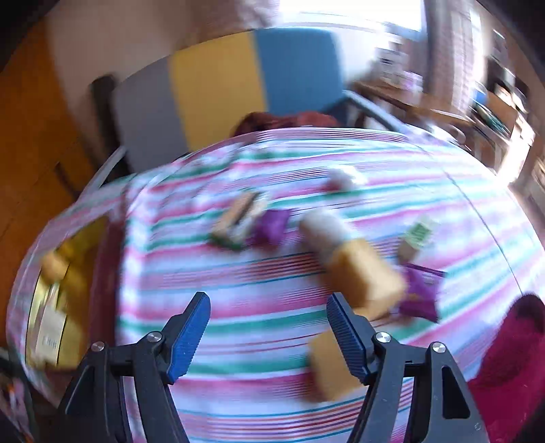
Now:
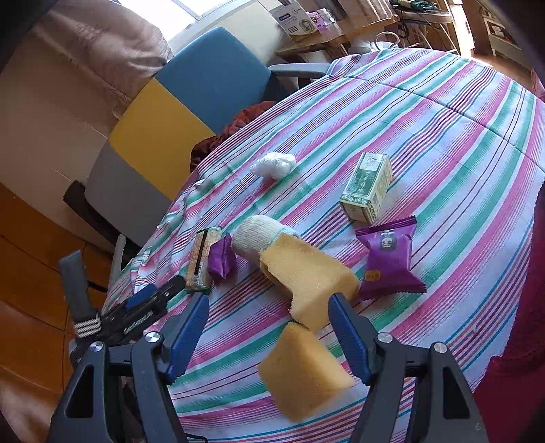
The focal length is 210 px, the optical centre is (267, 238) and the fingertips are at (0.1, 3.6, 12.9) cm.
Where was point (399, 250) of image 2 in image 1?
[432, 288]
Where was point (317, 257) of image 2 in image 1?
[386, 267]
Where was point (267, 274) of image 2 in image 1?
[338, 261]
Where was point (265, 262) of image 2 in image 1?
[346, 252]
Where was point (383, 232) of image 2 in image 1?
[424, 272]
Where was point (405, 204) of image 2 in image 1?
[435, 261]
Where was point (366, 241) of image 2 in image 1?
[413, 272]
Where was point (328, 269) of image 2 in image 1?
[393, 279]
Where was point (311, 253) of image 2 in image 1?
[382, 262]
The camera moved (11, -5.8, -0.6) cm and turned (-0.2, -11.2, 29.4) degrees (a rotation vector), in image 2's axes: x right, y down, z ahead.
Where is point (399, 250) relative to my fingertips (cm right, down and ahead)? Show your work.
Same point in image 1: (432, 288)
Lens distortion: too large to triangulate
Estimated depth ≈ 13.4 cm
Right of the camera ≈ 9.8 cm
Down from the camera ≈ 0.9 cm
Offset = (right, down, depth) - fingertips = (9.8, 0.9, 13.4) - (0.1, 3.6, 12.9) = (9.7, -2.7, 0.5) cm
Between the fingers? no
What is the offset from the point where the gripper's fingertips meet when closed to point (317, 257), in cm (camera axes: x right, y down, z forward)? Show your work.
Same point in image 1: (386, 267)
Lens distortion: too large to triangulate
Estimated depth ≈ 16.1 cm
Right of the camera = (x - centre x) · depth / focal length = (317 - 267) · 16.1 / 210 = 3.8 cm
Down from the camera = (y - centre y) · depth / focal length = (257 - 238) · 16.1 / 210 = 1.5 cm
Offset = (right, down, depth) - fingertips = (3.8, 1.5, 16.1) - (0.1, 3.6, 12.9) = (3.7, -2.1, 3.2) cm
Between the fingers? no
